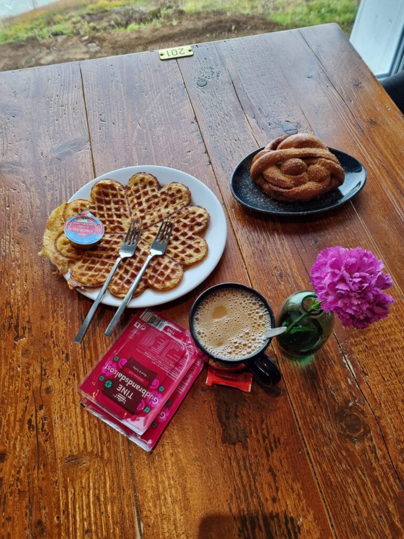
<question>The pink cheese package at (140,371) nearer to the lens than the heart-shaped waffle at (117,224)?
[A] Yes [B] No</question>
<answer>A</answer>
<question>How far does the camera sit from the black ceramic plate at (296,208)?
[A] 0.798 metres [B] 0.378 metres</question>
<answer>A</answer>
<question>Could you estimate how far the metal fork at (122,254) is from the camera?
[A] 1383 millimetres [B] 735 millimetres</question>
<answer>B</answer>
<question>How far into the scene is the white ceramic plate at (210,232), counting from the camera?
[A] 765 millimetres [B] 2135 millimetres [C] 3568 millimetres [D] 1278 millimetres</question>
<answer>A</answer>
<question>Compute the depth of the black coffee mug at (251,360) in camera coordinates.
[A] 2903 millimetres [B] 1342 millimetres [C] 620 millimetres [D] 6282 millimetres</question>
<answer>C</answer>
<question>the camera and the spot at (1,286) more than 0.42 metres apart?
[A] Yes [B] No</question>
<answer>A</answer>
